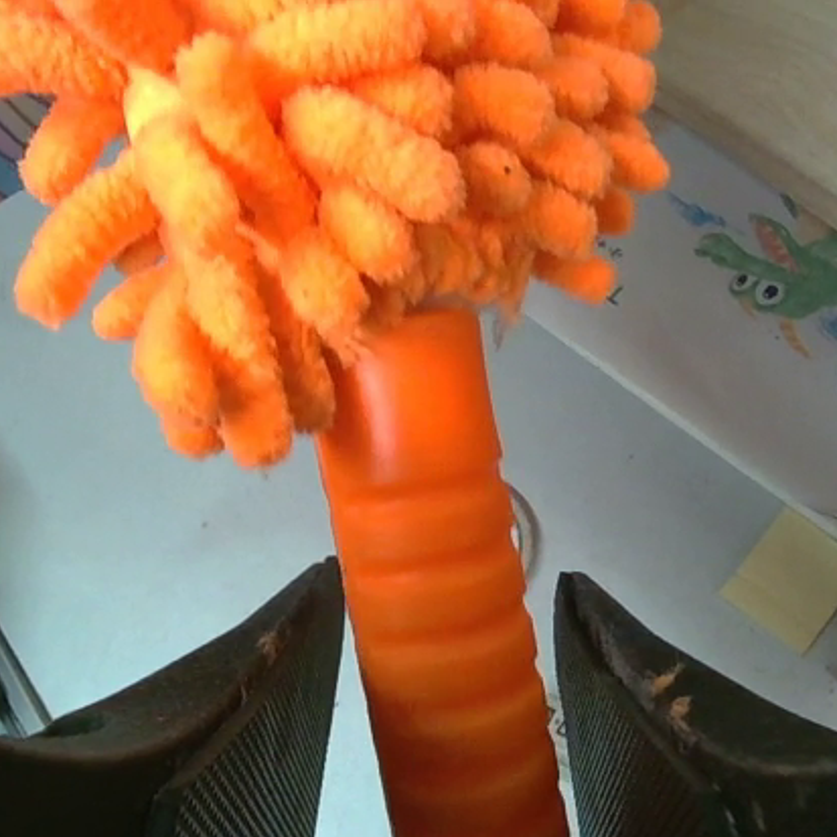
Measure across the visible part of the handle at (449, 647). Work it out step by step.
Actual size: about 2.7 cm
Endpoints: (359, 664), (534, 633)
Size in the image = sqrt((534 - 359)^2 + (664 - 633)^2) = 178 px
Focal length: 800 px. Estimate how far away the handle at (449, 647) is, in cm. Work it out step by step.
Distance from the camera = focal length * actual size / size in the image = 800 * 2.7 / 178 = 12.1 cm
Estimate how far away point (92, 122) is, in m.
0.10
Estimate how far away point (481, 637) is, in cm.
11.9
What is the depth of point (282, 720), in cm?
9.7
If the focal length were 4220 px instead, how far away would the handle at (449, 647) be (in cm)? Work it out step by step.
Distance from the camera = focal length * actual size / size in the image = 4220 * 2.7 / 178 = 64.0 cm
